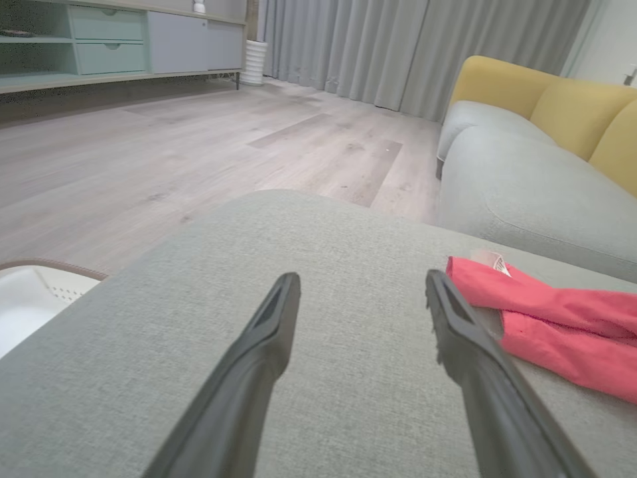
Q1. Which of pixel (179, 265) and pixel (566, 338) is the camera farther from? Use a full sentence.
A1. Between pixel (566, 338) and pixel (179, 265), the one that lies farther from the camera is pixel (179, 265).

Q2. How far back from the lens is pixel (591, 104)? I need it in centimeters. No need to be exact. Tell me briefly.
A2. Along the camera's viewing axis, pixel (591, 104) is 143 cm out.

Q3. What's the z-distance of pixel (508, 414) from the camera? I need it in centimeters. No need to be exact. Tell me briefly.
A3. The camera's distance to pixel (508, 414) comes out to 6 cm.

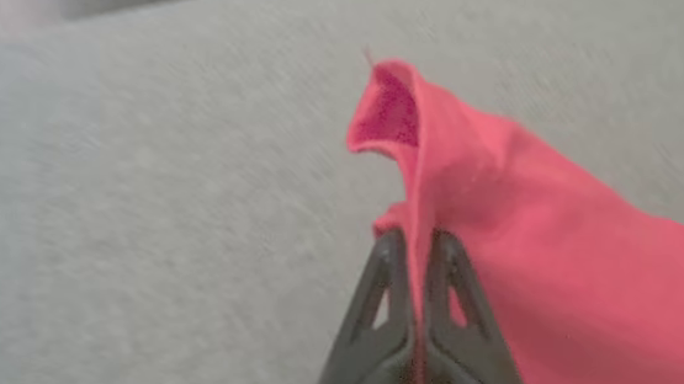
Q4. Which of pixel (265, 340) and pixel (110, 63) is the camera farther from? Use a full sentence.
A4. Between pixel (110, 63) and pixel (265, 340), the one that lies farther from the camera is pixel (110, 63).

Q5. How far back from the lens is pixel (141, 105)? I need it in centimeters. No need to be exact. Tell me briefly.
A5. Along the camera's viewing axis, pixel (141, 105) is 25 cm out.

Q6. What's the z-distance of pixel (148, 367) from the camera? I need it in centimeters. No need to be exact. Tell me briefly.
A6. The camera's distance to pixel (148, 367) comes out to 20 cm.

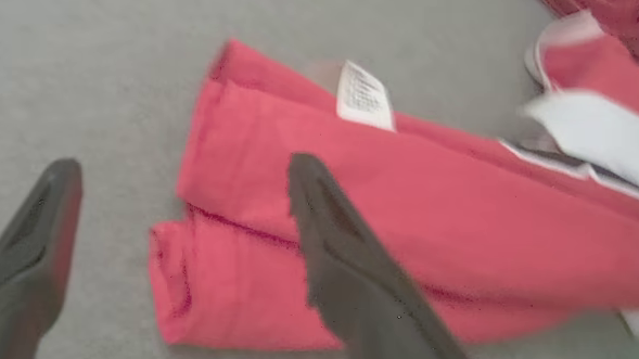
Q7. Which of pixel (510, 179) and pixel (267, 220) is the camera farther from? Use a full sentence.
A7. Between pixel (267, 220) and pixel (510, 179), the one that lies farther from the camera is pixel (510, 179).

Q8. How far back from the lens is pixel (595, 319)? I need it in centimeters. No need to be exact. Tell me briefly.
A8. Along the camera's viewing axis, pixel (595, 319) is 32 cm out.

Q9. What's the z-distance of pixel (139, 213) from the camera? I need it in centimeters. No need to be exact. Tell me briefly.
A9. The camera's distance to pixel (139, 213) comes out to 22 cm.

